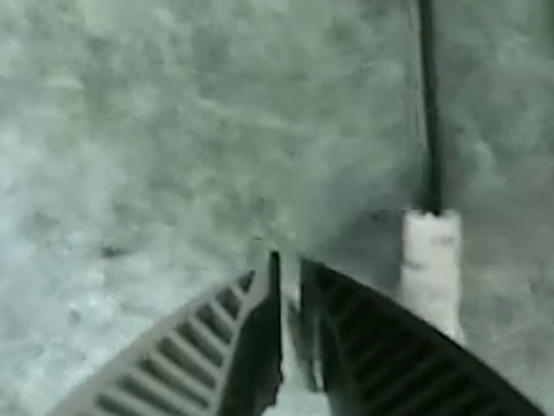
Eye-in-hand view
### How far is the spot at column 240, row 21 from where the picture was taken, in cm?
Around 11 cm

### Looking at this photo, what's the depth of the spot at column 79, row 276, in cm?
Around 13 cm

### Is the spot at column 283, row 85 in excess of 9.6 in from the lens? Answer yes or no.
No

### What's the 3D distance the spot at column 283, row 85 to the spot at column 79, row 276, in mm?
Around 44 mm

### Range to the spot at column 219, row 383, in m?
Around 0.10 m

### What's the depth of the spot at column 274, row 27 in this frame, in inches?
Around 4 in

